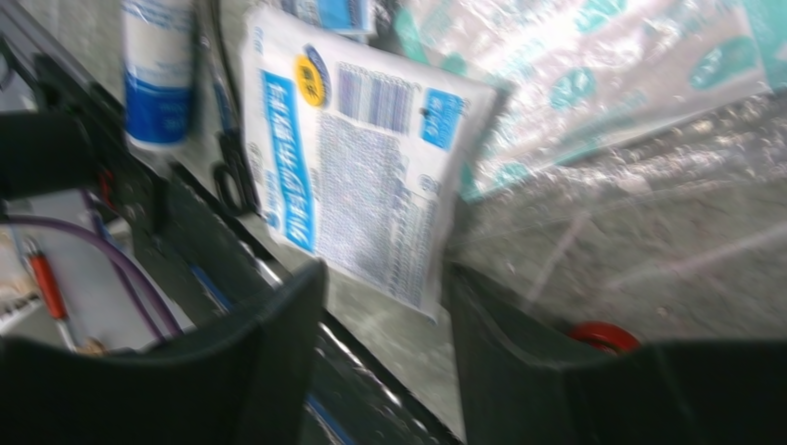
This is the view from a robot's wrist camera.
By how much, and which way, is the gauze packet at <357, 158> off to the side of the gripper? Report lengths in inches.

left 0.4 inches

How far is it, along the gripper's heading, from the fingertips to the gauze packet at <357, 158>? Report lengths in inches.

approximately 1.0 inches

